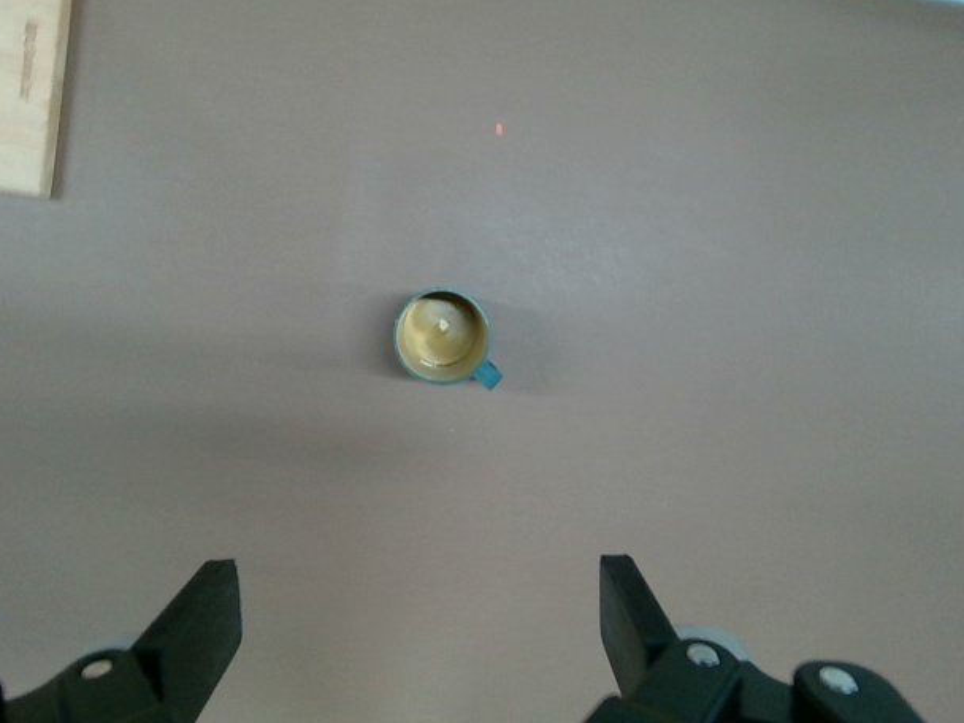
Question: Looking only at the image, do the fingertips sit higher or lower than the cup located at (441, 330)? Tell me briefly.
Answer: In the image, the fingertips appear lower than the cup located at (441, 330).

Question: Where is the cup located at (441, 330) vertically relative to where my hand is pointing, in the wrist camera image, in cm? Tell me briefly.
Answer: It's 2cm up.

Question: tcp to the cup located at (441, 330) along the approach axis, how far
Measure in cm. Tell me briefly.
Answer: 44cm from the fingertips.

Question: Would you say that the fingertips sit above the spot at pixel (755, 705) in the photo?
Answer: Yes.

